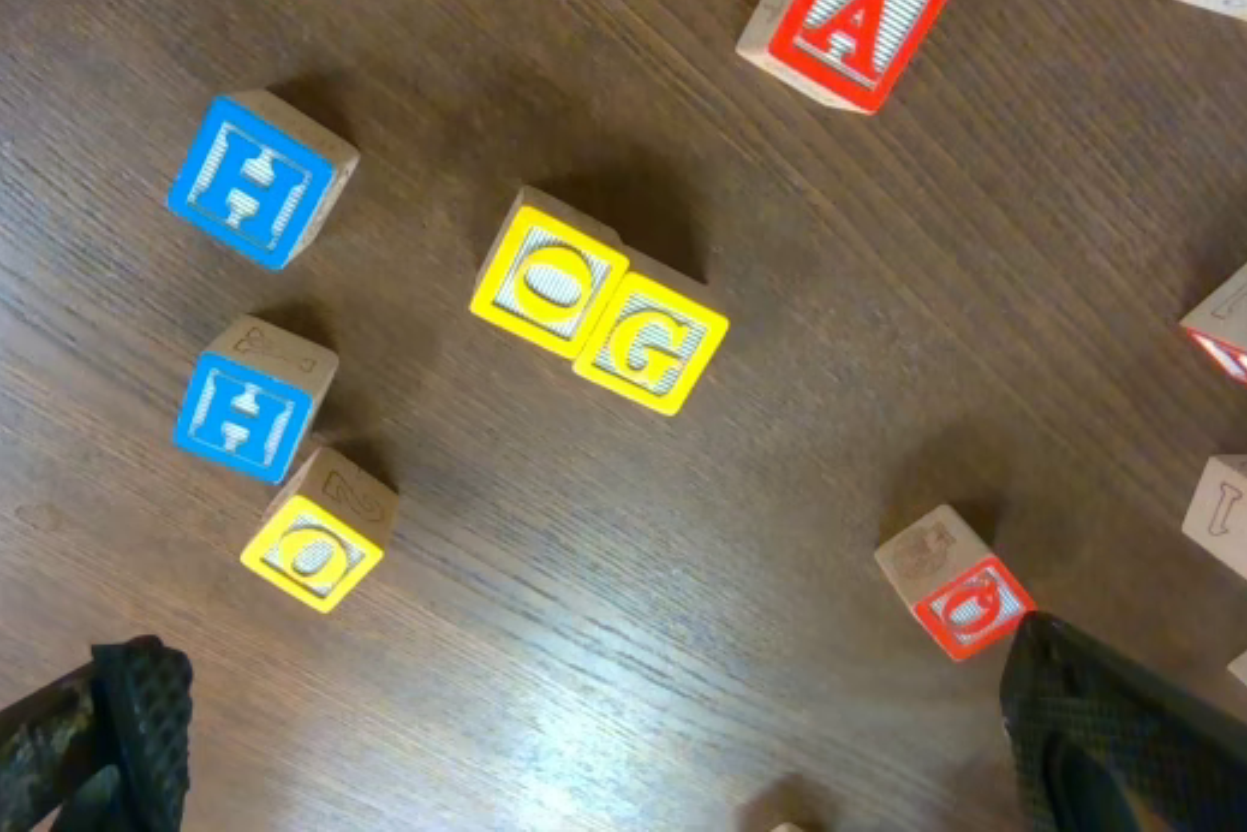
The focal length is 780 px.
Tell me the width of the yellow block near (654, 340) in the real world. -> Around 30 millimeters
